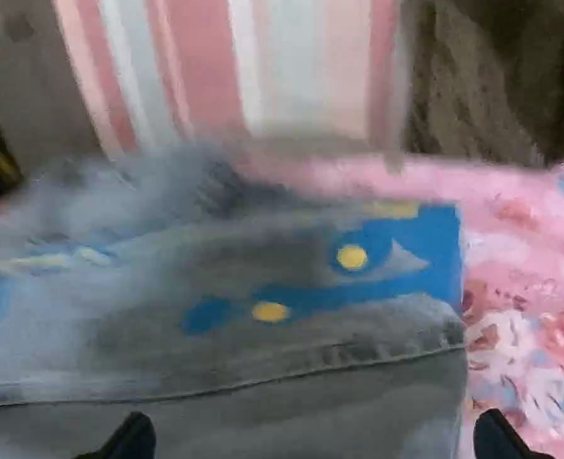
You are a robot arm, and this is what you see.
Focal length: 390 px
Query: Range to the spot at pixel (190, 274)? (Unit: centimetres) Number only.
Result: 18.3
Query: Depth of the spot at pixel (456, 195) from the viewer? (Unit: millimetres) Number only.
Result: 243
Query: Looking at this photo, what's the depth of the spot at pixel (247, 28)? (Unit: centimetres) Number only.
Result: 63.4
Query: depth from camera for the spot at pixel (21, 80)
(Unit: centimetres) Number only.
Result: 50.2
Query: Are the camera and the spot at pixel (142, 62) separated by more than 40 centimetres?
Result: yep
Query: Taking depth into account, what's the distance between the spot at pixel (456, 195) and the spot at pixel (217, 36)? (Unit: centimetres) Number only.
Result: 57.1
